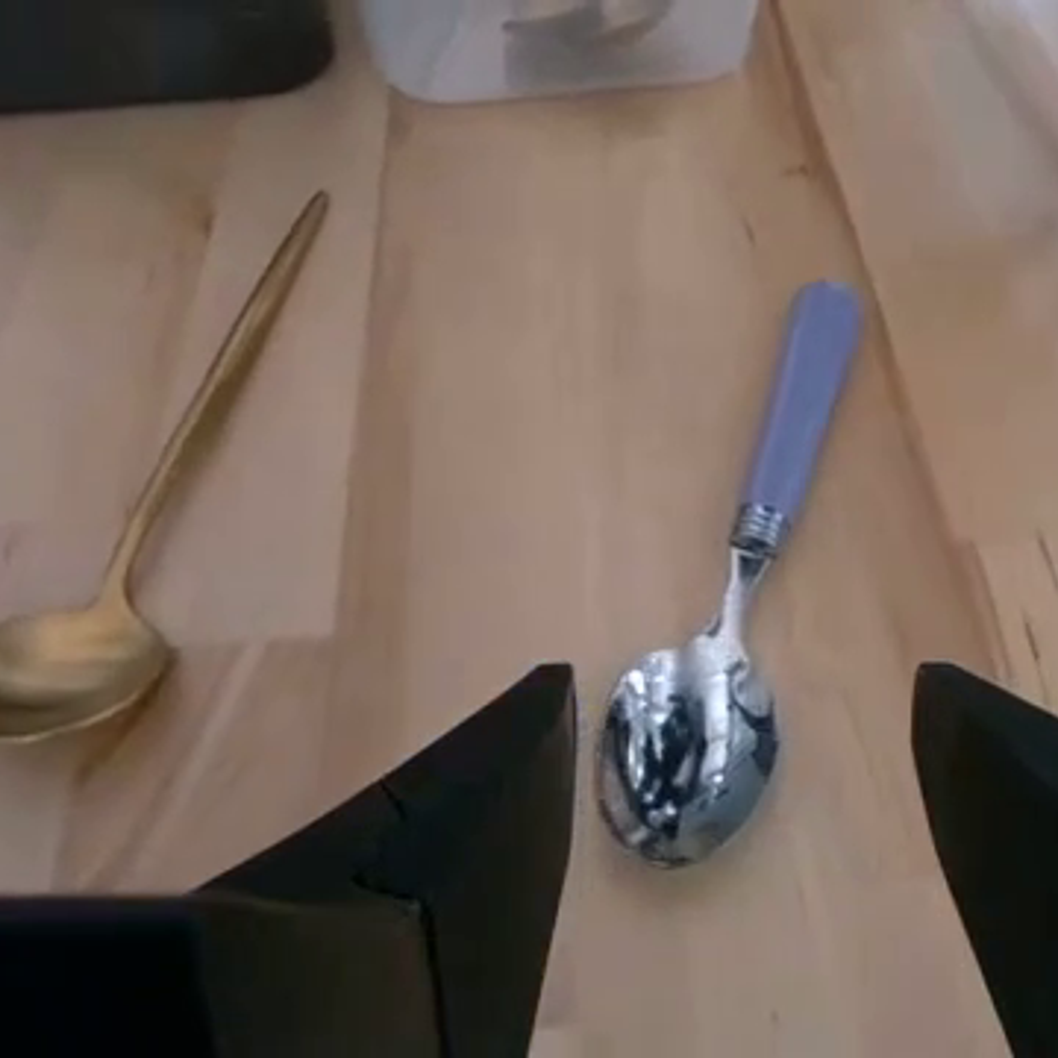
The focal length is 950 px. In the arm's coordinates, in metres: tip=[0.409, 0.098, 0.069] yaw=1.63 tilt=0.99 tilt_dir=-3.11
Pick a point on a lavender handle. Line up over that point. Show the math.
Lavender handle: pixel (780, 415)
Going straight down, the gripper lands at: (711, 891)
Gap right in the picture ≈ 0.019 m
Gap up in the picture ≈ 0.110 m
Picture right, in the arm's axes = (cos(yaw), sin(yaw)) = (cos(1.63), sin(1.63)) = (-0.059, 0.998)
Picture up, in the arm's axes = (-sin(yaw), cos(yaw)) = (-0.998, -0.059)
Move = gap right × picture right + gap up × picture up = 0.019 × (-0.059, 0.998) + 0.110 × (-0.998, -0.059) = (-0.111, 0.012) m
Target = tip + move = (0.409, 0.098) + (-0.111, 0.012) = (0.298, 0.110) m
Length of the move = √((-0.111)² + 0.012²) = 0.112 m
Lined up to begin with (within 0.02 m)? 0.112 ≥ 0.02, so no
